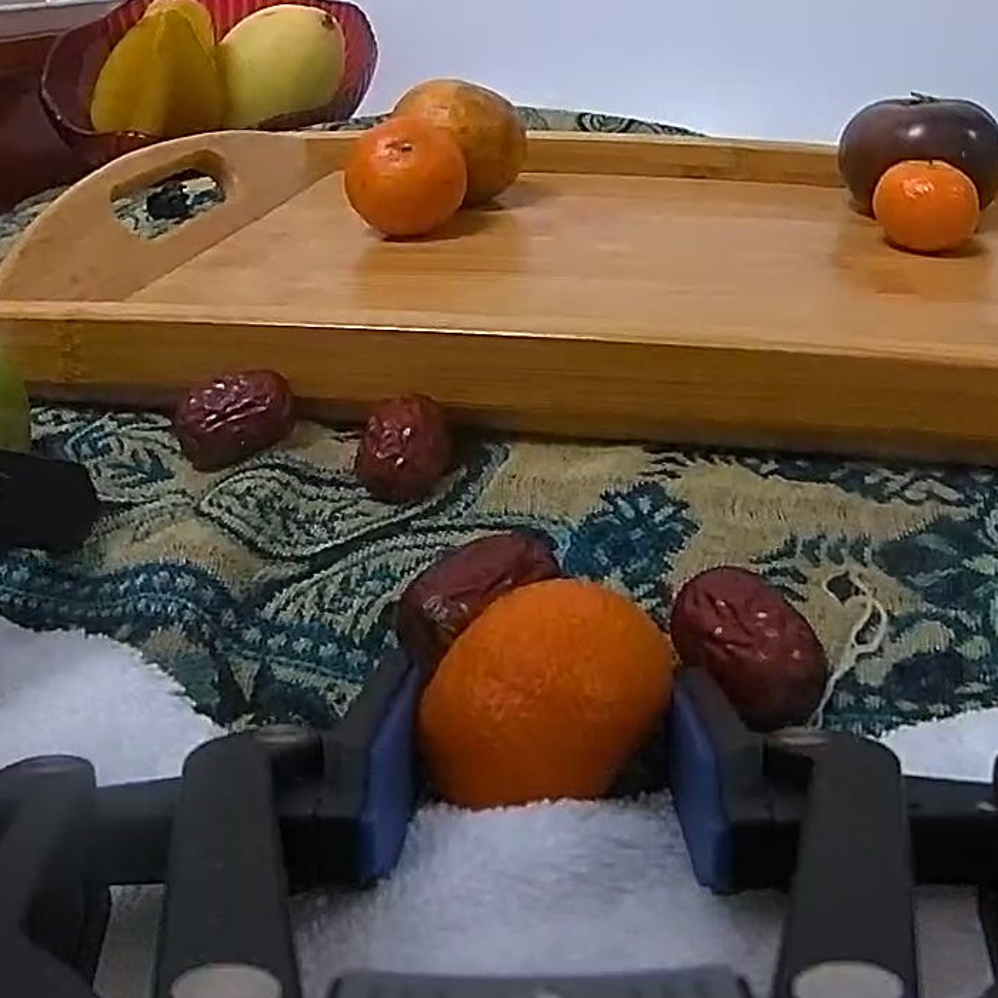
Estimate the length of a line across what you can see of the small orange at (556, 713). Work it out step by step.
Actual size ≈ 2.5 cm
Endpoints: (456, 640), (624, 763)
Size in pixels = √((624 - 456)² + (763 - 640)²) = 208 px
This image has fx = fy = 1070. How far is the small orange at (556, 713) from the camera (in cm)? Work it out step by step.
Depth = focal length · actual size / size in pixels = 1070 · 2.5 / 208 = 12.9 cm
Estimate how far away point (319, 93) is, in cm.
60.0
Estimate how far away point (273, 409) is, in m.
0.235
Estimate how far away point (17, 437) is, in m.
0.215
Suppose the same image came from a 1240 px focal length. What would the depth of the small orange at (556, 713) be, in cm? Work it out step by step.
Depth = focal length · actual size / size in pixels = 1240 · 2.5 / 208 = 14.9 cm
